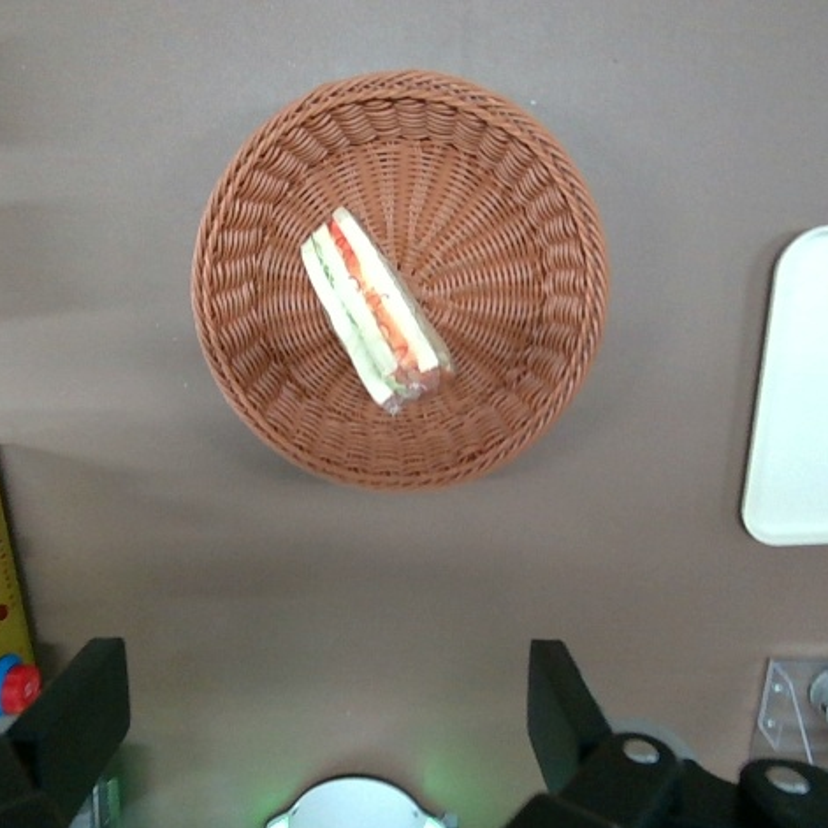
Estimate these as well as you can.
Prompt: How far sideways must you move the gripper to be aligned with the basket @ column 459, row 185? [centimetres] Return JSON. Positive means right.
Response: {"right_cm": 6.9}

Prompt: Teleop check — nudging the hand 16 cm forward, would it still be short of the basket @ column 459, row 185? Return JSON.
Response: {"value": true}

